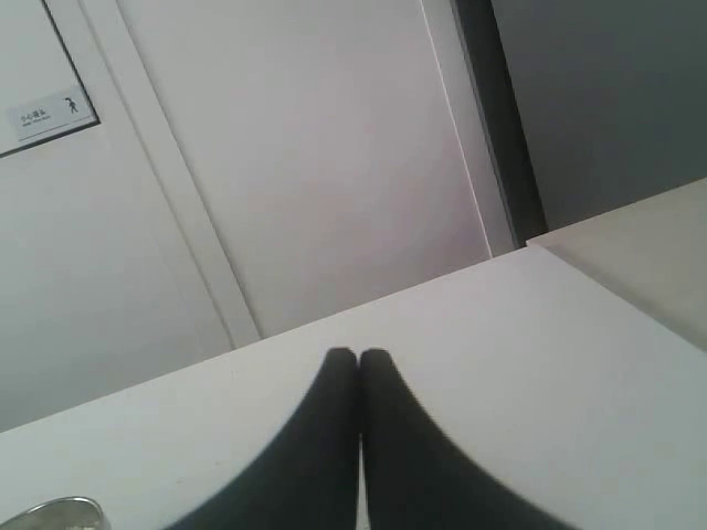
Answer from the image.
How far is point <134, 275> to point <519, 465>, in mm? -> 899 millimetres
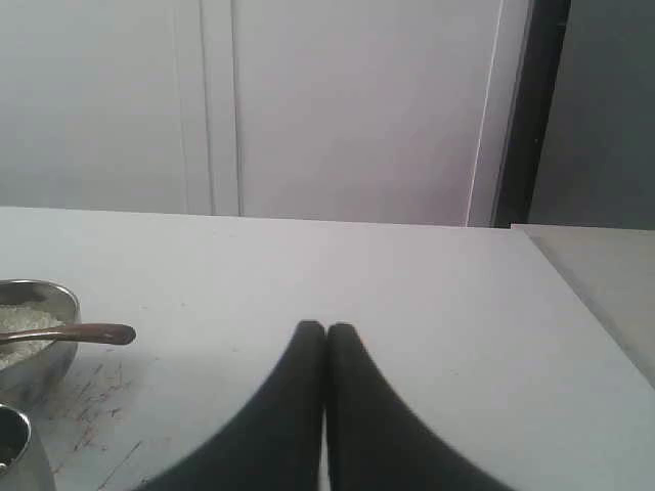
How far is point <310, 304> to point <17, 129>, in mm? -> 607 millimetres
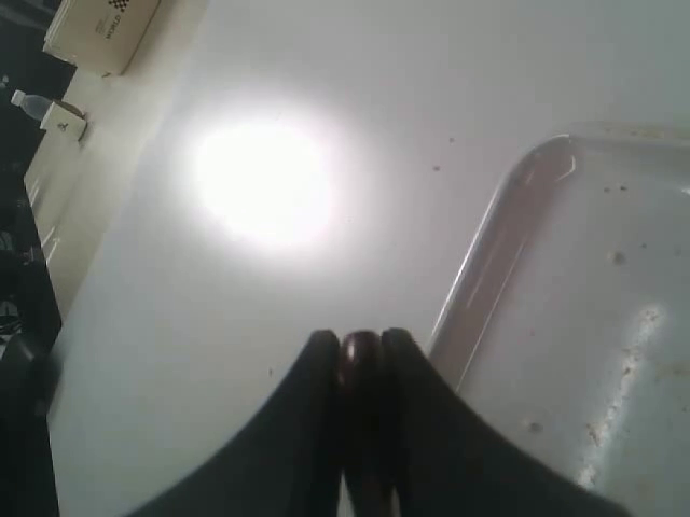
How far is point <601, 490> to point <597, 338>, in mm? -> 51 millimetres
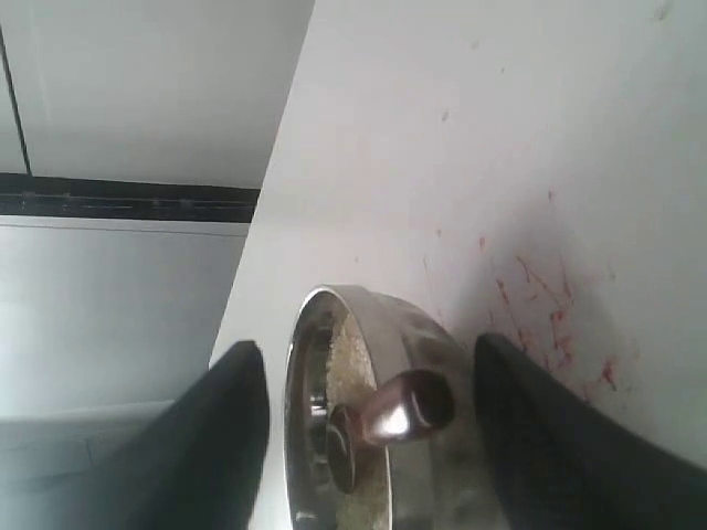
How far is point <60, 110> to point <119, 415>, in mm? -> 1816 millimetres
